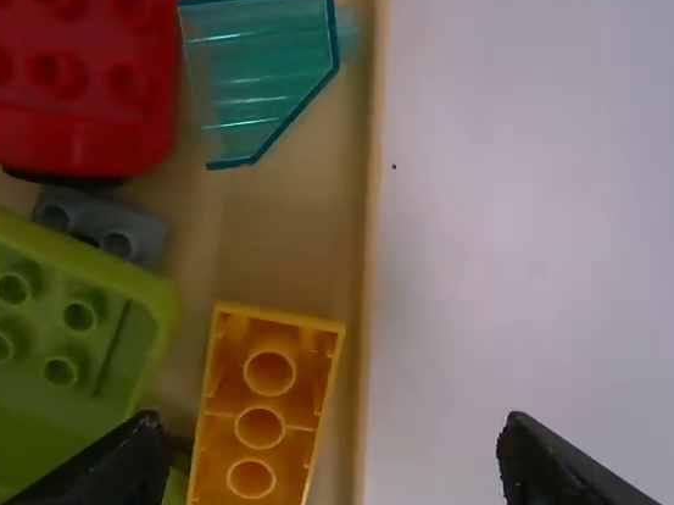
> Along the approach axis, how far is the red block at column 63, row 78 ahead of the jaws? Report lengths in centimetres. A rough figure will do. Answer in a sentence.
In the pointing direction, the distance still to close between the jaws and the red block at column 63, row 78 is 3 cm.
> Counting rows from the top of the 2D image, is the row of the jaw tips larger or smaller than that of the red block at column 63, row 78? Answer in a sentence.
The row number is larger for the jaw tips.
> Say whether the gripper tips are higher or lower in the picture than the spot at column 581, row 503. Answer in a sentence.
In the picture, the gripper tips appear higher than the spot at column 581, row 503.
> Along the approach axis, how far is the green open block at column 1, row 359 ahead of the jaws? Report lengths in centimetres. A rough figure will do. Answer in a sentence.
In the pointing direction, the distance still to close between the jaws and the green open block at column 1, row 359 is 3 cm.
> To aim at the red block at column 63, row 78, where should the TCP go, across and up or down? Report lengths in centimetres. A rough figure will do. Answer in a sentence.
Centering the claw on the red block at column 63, row 78 means moving it 5 cm to the left and 6 cm up.
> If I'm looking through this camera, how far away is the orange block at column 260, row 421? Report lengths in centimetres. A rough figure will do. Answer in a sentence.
From where the picture was taken, the orange block at column 260, row 421 is about 12 cm away.
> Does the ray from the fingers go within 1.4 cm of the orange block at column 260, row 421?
no
